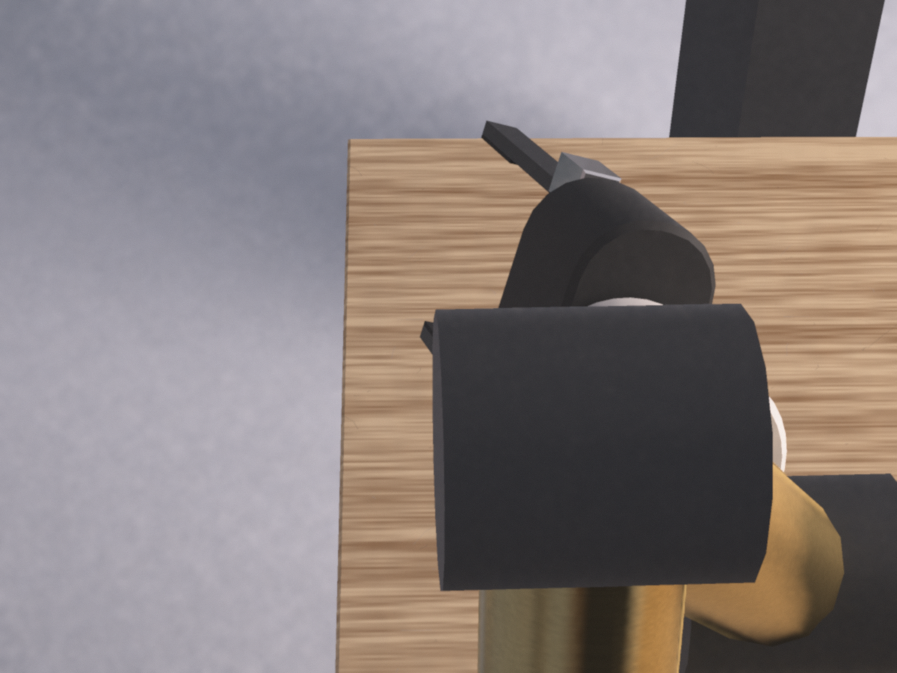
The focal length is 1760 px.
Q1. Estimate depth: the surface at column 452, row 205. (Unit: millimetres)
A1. 1156 millimetres.

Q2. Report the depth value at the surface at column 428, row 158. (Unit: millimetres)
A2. 1192 millimetres.

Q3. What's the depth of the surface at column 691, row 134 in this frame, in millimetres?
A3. 2047 millimetres.

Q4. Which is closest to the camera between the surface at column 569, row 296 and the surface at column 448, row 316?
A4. The surface at column 448, row 316.

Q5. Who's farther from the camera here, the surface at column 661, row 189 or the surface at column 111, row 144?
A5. The surface at column 111, row 144.

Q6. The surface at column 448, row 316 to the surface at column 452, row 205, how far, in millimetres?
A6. 805 millimetres.

